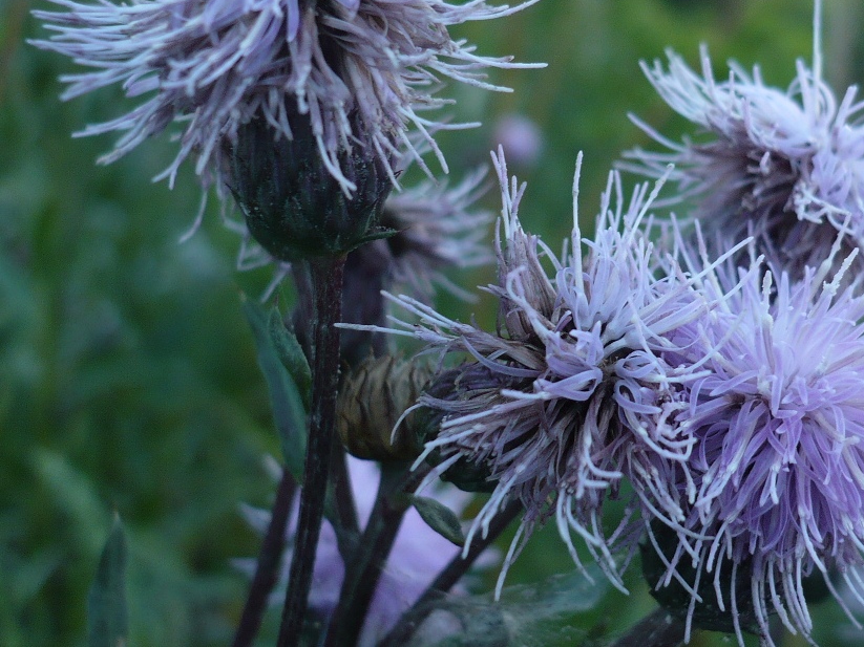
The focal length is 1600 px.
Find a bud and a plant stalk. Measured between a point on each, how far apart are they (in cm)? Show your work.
Bud: pixel (306, 190), depth ~ 7.7 cm
Plant stalk: pixel (315, 443), depth ~ 7.7 cm
Difference across the image ~ 1.2 cm
Depth difference = 7.7 - 7.7 = 0.0 cm
Straight-line distance = sqrt(difference across the image**2 + depth difference**2) = sqrt(1.2**2 + 0.0**2) = 1.2 cm
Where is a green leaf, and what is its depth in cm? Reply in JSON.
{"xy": [280, 386], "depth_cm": 8.7}
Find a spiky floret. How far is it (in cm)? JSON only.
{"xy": [282, 14], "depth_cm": 7.5}
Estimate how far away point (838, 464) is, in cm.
7.7
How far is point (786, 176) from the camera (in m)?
0.095
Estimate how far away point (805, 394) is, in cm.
7.7
